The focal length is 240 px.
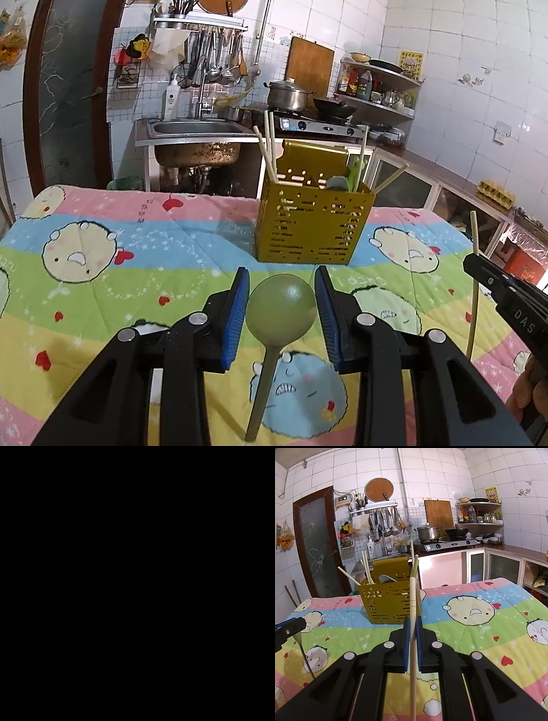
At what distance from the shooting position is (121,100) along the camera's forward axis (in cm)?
108.4

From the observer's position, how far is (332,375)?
8.26 inches

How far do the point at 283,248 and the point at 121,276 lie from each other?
0.23 metres

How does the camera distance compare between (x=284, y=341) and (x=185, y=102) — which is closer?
(x=284, y=341)

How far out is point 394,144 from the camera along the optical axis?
1.76 m

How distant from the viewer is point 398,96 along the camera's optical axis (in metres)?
1.67

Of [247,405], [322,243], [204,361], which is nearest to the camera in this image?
[204,361]

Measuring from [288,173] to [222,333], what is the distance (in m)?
0.31

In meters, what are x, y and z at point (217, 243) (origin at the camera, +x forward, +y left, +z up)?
(0.364, 0.087, -0.031)

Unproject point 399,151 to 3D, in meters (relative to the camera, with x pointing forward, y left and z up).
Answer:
(1.620, -0.962, 0.538)

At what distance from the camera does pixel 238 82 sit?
1357 mm

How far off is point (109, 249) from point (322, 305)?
331 mm

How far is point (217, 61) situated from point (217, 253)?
1.35 m

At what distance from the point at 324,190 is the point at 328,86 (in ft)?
6.11

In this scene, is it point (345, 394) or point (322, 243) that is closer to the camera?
point (345, 394)

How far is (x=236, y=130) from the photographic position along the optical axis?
1.18m

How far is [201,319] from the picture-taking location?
0.08m

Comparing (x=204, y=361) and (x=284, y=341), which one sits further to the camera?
(x=284, y=341)

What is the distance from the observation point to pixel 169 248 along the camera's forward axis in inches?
13.09

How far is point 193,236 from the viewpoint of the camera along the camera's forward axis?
365 millimetres

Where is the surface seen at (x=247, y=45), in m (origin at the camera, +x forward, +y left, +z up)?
(1.272, 0.180, 1.150)

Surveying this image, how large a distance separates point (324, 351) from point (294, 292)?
17.1cm

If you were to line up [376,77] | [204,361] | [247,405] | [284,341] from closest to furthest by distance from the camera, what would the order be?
[204,361], [284,341], [247,405], [376,77]
